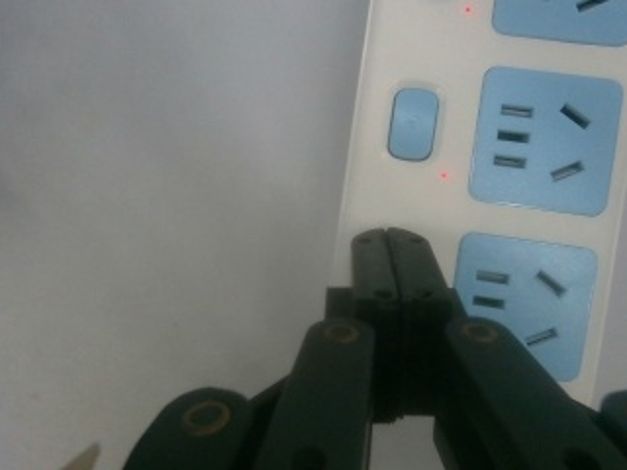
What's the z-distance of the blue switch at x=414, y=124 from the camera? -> The distance between the lens and the blue switch at x=414, y=124 is 10.8 cm.
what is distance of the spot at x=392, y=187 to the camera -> The camera sees the spot at x=392, y=187 at a depth of 11.0 cm.
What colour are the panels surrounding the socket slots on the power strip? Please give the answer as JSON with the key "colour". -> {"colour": "blue"}
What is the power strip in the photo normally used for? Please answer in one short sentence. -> It is used to supply electricity to several plugged-in devices.
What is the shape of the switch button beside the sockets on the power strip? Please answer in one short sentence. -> The switch button is a rectangle with rounded corners.
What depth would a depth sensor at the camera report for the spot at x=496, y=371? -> Judging by eye, the spot at x=496, y=371 is 6.0 cm from the camera.
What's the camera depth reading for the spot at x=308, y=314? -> From where the picture was taken, the spot at x=308, y=314 is about 14.3 cm away.
